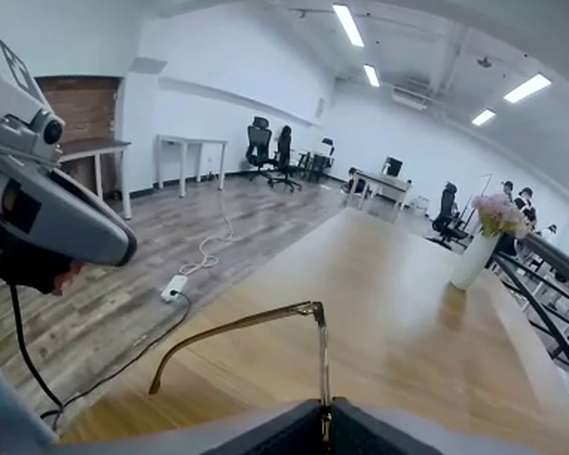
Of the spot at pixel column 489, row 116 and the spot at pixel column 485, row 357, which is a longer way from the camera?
the spot at pixel column 489, row 116
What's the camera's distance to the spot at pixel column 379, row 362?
approximately 0.249 metres
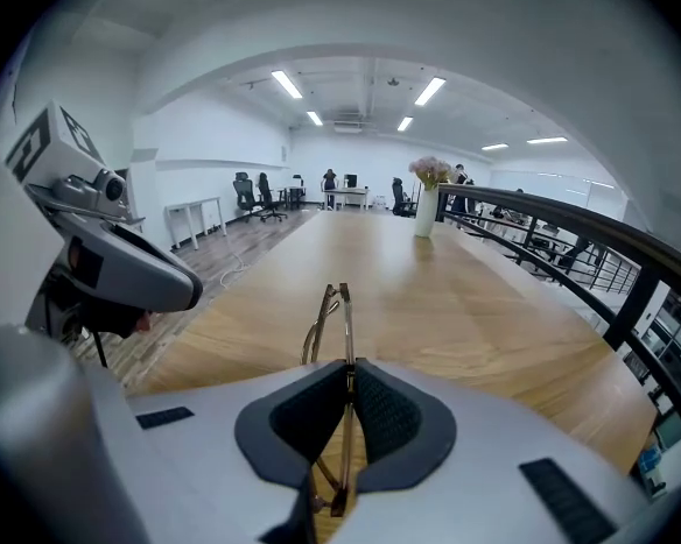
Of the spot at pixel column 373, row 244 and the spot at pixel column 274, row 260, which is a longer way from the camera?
the spot at pixel column 373, row 244
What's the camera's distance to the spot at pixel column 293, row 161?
approximately 5.272 metres
